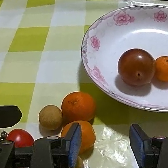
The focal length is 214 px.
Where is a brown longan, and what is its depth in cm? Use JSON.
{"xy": [50, 118], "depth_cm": 20.3}
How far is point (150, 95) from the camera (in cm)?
22.9
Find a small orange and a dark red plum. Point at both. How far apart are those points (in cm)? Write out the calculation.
Small orange: pixel (167, 69), depth: about 22.7 cm
Dark red plum: pixel (136, 67), depth: about 21.6 cm
Difference in the image plane: about 3.6 cm
Depth difference = 22.7 - 21.6 = 1.1 cm
Distance = sqrt(difference in the image plane^2 + depth difference^2) = sqrt(3.6^2 + 1.1^2) = 3.8 cm
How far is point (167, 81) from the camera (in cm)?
23.3
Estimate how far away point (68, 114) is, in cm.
20.5
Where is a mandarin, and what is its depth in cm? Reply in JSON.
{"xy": [78, 106], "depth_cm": 20.2}
